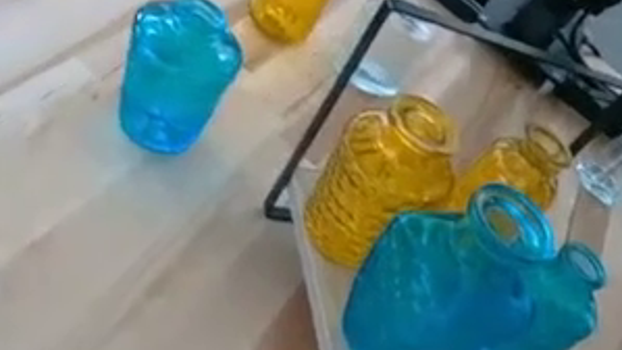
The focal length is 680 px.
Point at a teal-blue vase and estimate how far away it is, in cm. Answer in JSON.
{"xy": [184, 59], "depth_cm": 40.8}
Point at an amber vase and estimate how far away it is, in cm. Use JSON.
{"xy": [385, 178], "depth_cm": 37.3}
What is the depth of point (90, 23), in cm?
49.6
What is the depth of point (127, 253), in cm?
40.7
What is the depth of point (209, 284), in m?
0.423
